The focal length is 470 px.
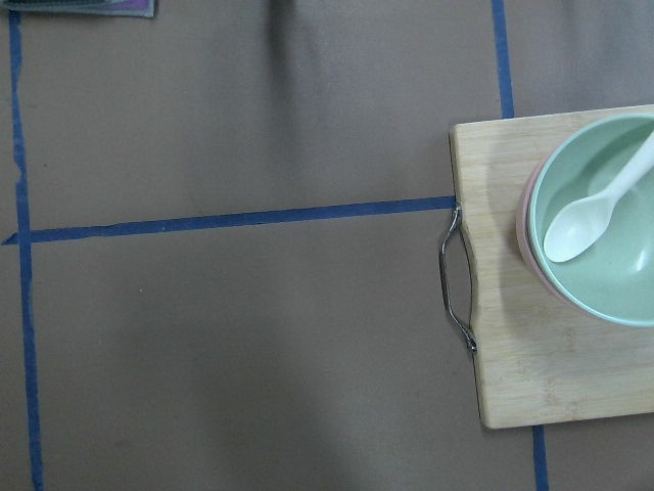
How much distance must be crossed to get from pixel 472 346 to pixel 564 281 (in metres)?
0.09

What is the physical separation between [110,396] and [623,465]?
0.41 metres

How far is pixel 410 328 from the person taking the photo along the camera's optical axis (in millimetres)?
381

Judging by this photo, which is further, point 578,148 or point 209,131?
point 209,131

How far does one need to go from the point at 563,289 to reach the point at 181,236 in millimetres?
283

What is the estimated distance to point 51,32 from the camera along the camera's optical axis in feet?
1.28

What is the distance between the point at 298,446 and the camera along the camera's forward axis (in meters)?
0.38

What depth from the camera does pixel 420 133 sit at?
387mm

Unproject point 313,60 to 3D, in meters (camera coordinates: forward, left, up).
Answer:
(0.390, 0.012, 0.151)

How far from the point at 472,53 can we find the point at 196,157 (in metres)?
0.24

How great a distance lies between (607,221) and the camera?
327mm

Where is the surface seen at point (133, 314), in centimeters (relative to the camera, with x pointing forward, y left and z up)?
(38.1, 15.7, -5.7)

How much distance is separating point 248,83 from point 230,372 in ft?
0.78

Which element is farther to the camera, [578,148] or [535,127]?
[535,127]

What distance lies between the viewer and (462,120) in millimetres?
388

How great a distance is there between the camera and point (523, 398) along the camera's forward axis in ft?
1.20

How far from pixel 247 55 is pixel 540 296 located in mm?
304

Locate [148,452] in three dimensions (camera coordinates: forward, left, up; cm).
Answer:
(37.7, 14.3, -16.7)

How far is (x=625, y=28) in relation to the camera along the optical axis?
39.1 cm

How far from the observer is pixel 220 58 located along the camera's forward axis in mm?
390

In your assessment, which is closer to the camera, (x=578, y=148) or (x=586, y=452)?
(x=578, y=148)
